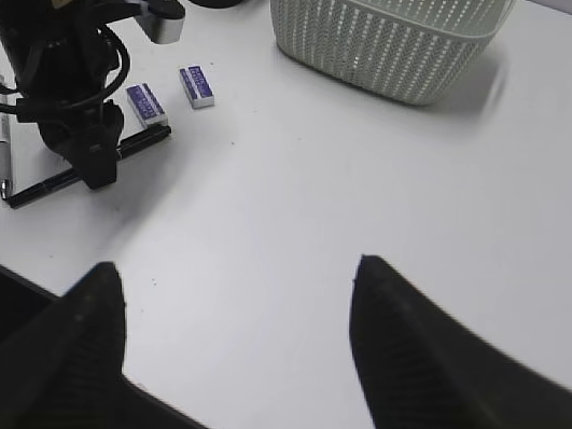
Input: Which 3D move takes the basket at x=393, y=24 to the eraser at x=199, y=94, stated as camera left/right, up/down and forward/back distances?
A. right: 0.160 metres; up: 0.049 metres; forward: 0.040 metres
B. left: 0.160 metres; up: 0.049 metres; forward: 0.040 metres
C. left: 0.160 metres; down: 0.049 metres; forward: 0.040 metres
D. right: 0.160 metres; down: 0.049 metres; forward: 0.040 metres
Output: C
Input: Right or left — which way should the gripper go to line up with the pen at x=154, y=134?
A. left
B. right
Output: A
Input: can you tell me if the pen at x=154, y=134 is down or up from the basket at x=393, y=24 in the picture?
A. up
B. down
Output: B
